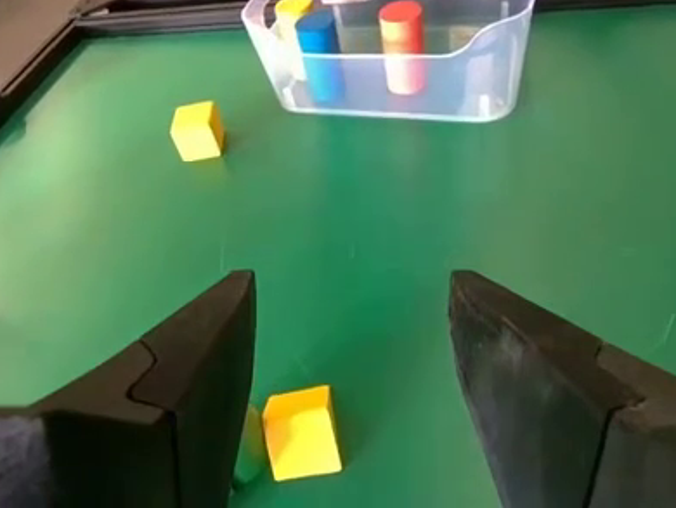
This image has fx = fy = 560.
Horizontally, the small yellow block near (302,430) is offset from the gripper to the left.
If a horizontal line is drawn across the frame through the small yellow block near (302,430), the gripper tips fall above it.
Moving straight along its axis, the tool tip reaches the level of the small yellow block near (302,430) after 4.0 in.
